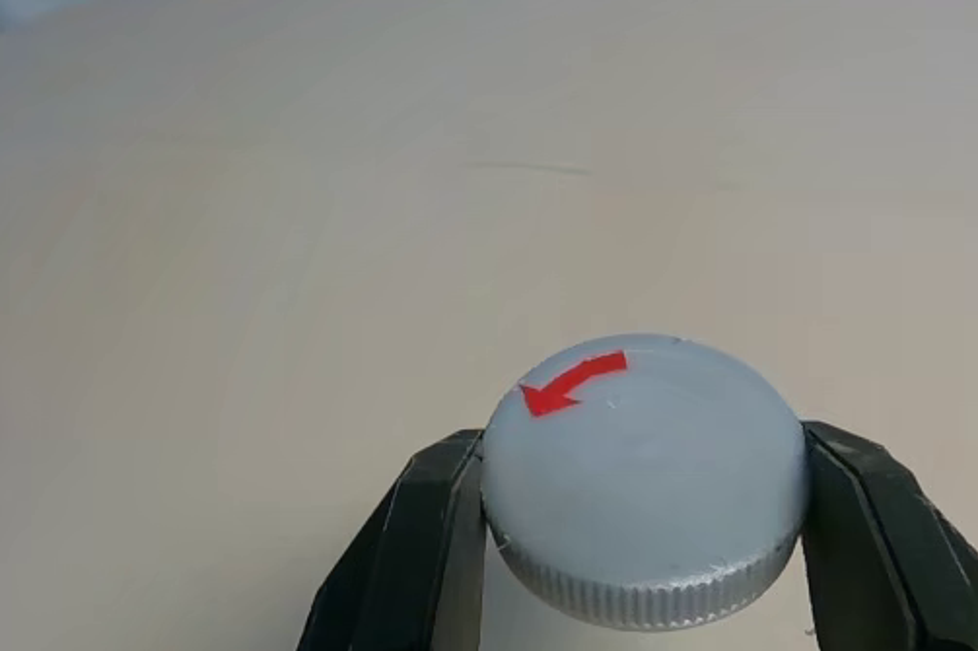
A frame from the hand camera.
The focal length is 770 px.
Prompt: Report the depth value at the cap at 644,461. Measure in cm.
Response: about 11.7 centimeters

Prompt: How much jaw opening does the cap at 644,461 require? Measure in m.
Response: about 0.049 meters

